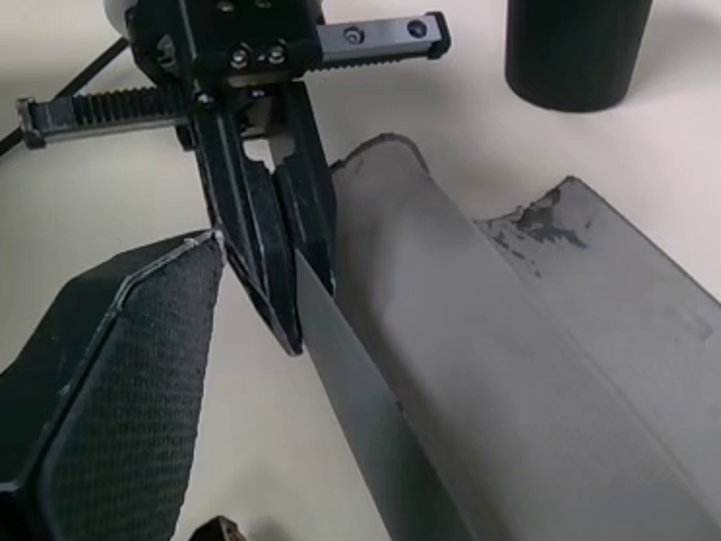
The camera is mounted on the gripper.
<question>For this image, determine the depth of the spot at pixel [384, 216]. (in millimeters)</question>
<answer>246 mm.</answer>
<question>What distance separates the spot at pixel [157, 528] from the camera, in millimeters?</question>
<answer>80 mm.</answer>
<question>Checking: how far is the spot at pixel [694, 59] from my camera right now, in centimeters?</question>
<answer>37.2 cm.</answer>
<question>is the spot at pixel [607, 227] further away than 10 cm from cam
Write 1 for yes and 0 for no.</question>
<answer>1</answer>
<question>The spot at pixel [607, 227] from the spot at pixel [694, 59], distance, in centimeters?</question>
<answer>16.5 cm.</answer>
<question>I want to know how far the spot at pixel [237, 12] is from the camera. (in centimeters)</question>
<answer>19.3 cm.</answer>
